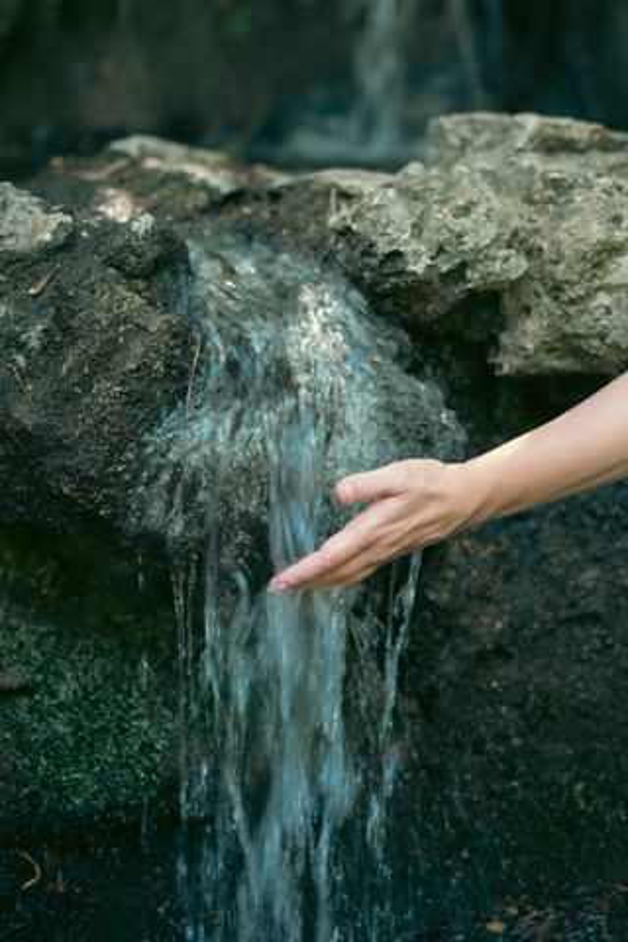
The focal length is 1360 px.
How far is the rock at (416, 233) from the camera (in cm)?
226.2
